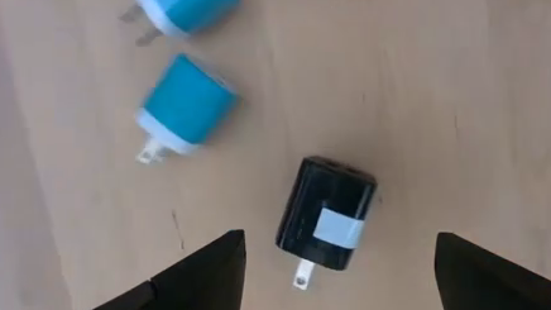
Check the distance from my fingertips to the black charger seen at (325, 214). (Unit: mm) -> 52 millimeters
